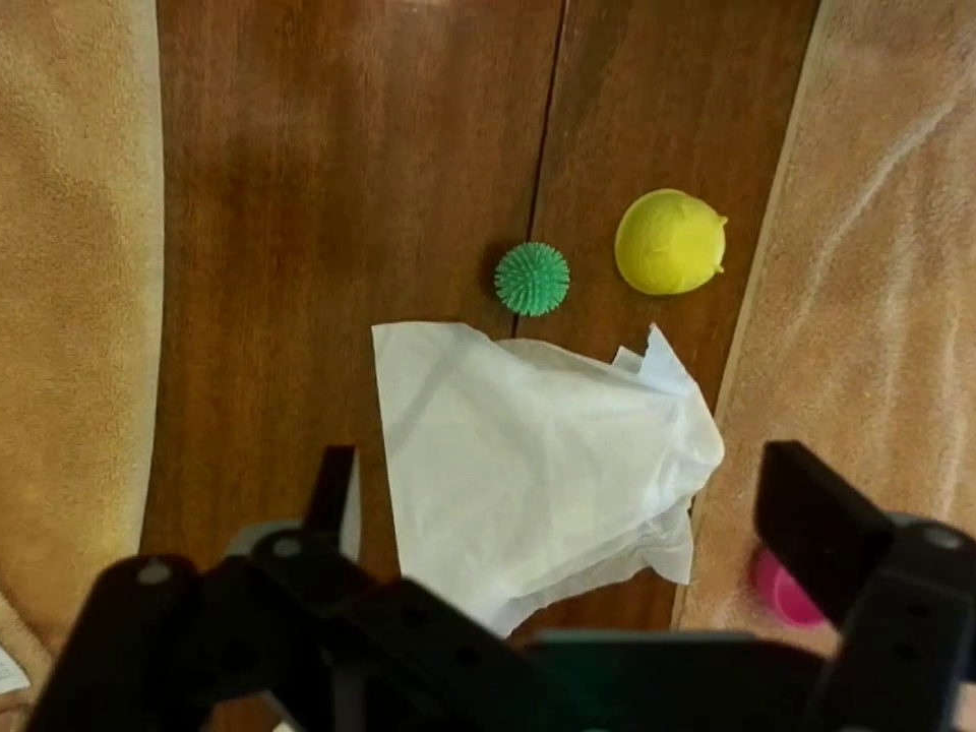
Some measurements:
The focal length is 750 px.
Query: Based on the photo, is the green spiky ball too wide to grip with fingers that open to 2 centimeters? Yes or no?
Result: yes
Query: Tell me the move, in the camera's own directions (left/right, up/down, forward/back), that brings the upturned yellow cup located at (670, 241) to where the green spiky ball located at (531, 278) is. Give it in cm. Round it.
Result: left by 8 centimeters / down by 2 centimeters / back by 1 centimeter
